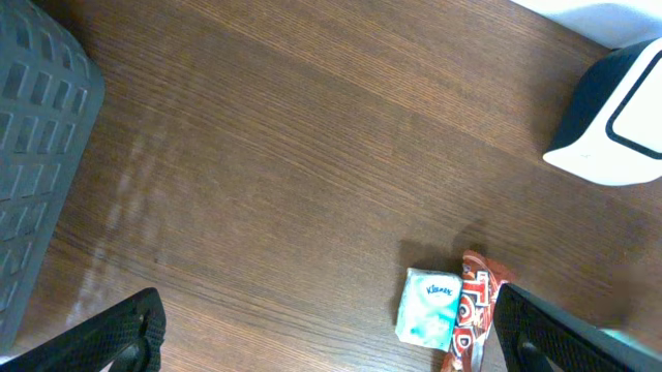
1. Looking at the image, does the red-orange packet sit to the right of the end effector? (Y/N)
Y.
2. Along the direction of approach, how far does the red-orange packet lie ahead of the tips?
19.2 cm.
